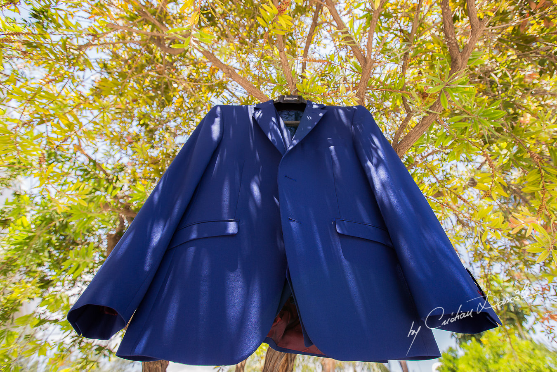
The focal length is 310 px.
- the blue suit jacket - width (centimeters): 55.1
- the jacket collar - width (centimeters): 17.1
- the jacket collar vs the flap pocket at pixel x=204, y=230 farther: jacket collar
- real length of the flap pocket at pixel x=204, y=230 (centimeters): 16.2
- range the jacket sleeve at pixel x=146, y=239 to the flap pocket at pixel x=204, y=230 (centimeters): 12.3
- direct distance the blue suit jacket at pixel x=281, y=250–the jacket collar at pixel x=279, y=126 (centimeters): 36.6
